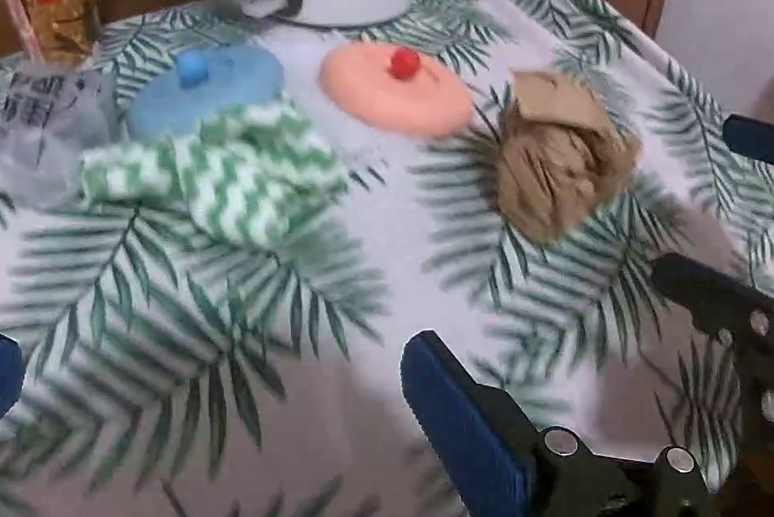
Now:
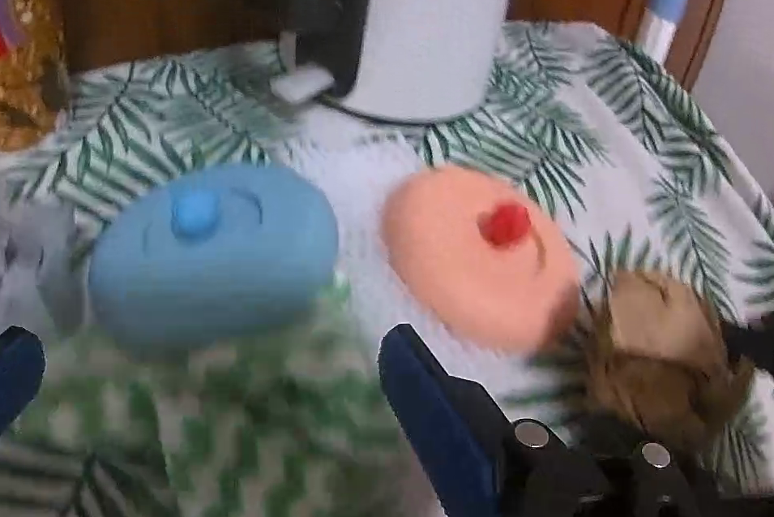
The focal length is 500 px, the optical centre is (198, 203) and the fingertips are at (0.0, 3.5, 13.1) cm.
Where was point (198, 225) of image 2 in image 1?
[193, 75]
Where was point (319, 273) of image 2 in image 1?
[270, 87]
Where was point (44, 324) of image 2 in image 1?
[101, 128]
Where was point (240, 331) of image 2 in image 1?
[221, 112]
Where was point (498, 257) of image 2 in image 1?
[401, 83]
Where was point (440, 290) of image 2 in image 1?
[360, 104]
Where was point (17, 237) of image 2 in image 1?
[84, 77]
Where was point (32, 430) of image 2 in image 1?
[96, 188]
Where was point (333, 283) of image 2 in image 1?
[281, 94]
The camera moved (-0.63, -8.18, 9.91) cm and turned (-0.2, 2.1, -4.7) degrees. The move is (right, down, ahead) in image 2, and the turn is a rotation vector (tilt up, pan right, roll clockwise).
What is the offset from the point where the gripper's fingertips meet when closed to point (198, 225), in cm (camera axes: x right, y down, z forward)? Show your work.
Match in image 1: (193, 75)
Lens distortion: small
Corrected for the turn = (193, 75) rotated by (0.2, -2.1, 4.7) degrees = (185, 72)
Shift in y = 72 - 225 = -153 px
Pixels from centre = 72 - 203 = -131 px
Depth = (focal length × move down - pixels from centre × move ahead) / shift = (500 × (-8.18) - (-131) × 9.91) / (-153) = (-4090 - (-1298.21)) / (-153) = -2791.79 / (-153) = 18.2 cm
Right of the camera = (x - centre x) × depth / focal length = (198 - 198) × 18.2 / 500 = 0.0 cm
Down from the camera = (y - centre y) × depth / focal length = (225 - 203) × 18.2 / 500 = 0.8 cm
From the fingertips = (right, down, depth) - fingertips = (0.0, 0.8, 18.2) - (0.0, 3.5, 13.1) = (0.0, -2.7, 5.1) cm
Between the fingers? no
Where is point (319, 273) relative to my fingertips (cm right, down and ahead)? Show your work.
Match in image 1: (270, 87)
Lens distortion: small
Corrected for the turn = (270, 87) rotated by (0.2, -2.1, 4.7) degrees = (261, 91)
Shift in y = 91 - 273 = -182 px
Pixels from centre = 91 - 203 = -112 px
Depth = (focal length × move down - pixels from centre × move ahead) / shift = (500 × (-8.18) - (-112) × 9.91) / (-182) = (-4090 - (-1109.92)) / (-182) = -2980.08 / (-182) = 16.4 cm
Right of the camera ≈ 4.1 cm
Down from the camera ≈ 2.4 cm
From the fingertips = (right, down, depth) - fingertips = (4.1, 2.4, 16.4) - (0.0, 3.5, 13.1) = (4.1, -1.1, 3.3) cm
Between the fingers? no
